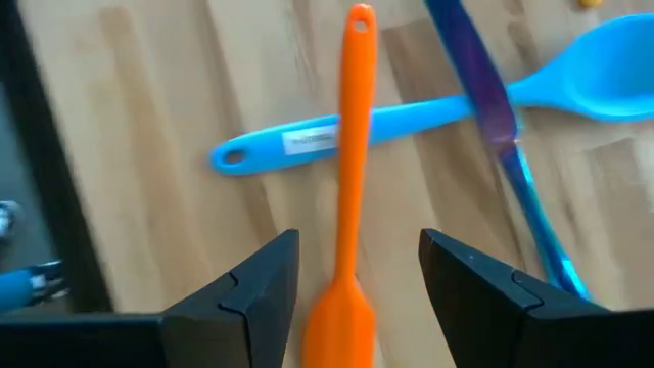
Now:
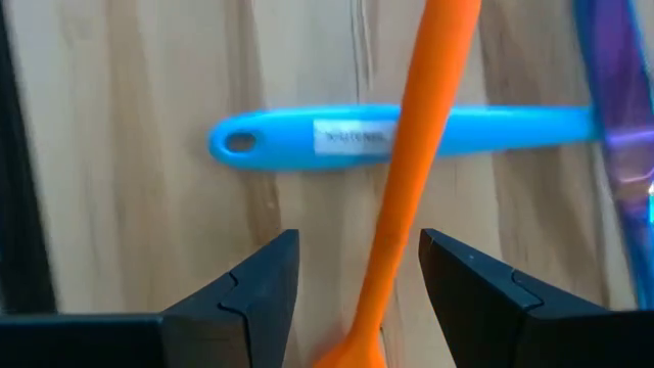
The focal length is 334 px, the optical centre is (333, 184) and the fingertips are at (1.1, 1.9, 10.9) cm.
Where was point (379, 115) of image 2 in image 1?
[326, 122]
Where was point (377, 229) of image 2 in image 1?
[339, 205]
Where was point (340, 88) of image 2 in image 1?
[297, 108]
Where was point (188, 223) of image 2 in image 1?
[202, 222]
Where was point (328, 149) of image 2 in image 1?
[295, 151]
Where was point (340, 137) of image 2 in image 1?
[302, 141]
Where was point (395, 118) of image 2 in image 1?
[337, 122]
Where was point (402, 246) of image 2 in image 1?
[357, 213]
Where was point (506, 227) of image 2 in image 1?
[433, 187]
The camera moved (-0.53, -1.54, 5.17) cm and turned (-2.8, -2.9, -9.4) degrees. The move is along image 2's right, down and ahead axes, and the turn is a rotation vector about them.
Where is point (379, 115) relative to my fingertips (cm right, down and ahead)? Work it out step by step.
Match in image 1: (326, 122)
Lens distortion: small
Without the rotation = (326, 122) rotated by (2.8, 2.9, 9.4) degrees = (355, 106)
Disparity in x = 355 - 379 = -24 px
Pixels from centre = 355 - 333 = 22 px
Depth = (focal length * move right - pixels from centre * move ahead) / disparity = (334 * (-0.53) - 22 * 5.17) / (-24) = (-177.02 - 113.74) / (-24) = -290.76 / (-24) = 12.1 cm
Right of the camera = (x - centre x) * depth / focal length = (379 - 333) * 12.1 / 334 = 1.7 cm
Down from the camera = (y - centre y) * depth / focal length = (115 - 184) * 12.1 / 334 = -2.5 cm
From the fingertips = (right, down, depth) - fingertips = (1.7, -2.5, 12.1) - (1.1, 1.9, 10.9) = (0.6, -4.4, 1.2) cm
Between the fingers? no
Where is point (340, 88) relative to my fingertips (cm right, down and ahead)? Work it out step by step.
Match in image 1: (297, 108)
Lens distortion: small
Without the rotation = (297, 108) rotated by (2.8, 2.9, 9.4) degrees = (328, 87)
Disparity in x = 328 - 340 = -12 px
Pixels from centre = 328 - 333 = -5 px
Depth = (focal length * move right - pixels from centre * move ahead) / disparity = (334 * (-0.53) - (-5) * 5.17) / (-12) = (-177.02 - (-25.85)) / (-12) = -151.17 / (-12) = 12.6 cm
Right of the camera = (x - centre x) * depth / focal length = (340 - 333) * 12.6 / 334 = 0.3 cm
Down from the camera = (y - centre y) * depth / focal length = (88 - 184) * 12.6 / 334 = -3.6 cm
From the fingertips = (right, down, depth) - fingertips = (0.3, -3.6, 12.6) - (1.1, 1.9, 10.9) = (-0.8, -5.5, 1.7) cm
Between the fingers? no
